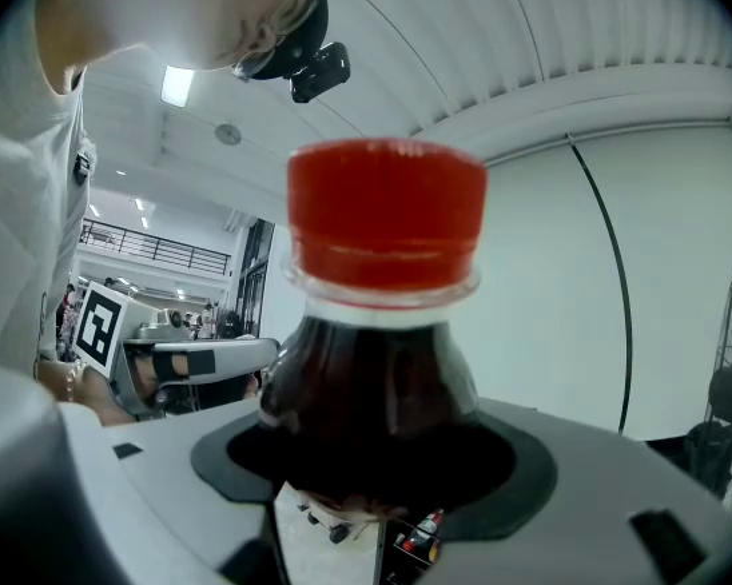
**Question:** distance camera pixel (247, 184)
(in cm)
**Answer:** 190.5 cm

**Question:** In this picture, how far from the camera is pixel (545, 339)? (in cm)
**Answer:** 90.3 cm

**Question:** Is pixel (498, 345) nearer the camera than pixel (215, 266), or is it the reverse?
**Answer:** pixel (498, 345)

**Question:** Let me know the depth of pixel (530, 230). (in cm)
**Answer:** 101.8 cm

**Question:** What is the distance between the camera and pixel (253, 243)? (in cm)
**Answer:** 539.0 cm

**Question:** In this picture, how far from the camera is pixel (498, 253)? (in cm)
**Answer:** 115.4 cm

